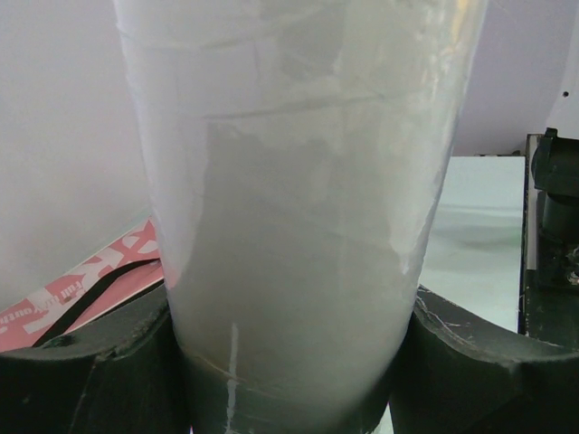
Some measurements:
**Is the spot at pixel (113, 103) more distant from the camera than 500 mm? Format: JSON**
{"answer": true}

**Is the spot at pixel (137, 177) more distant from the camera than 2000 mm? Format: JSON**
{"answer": false}

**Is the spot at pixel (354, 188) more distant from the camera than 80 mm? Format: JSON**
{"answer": false}

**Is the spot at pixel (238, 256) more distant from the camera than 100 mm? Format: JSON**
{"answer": false}

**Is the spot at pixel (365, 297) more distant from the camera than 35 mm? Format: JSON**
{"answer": true}

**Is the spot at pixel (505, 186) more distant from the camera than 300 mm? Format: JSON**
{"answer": true}

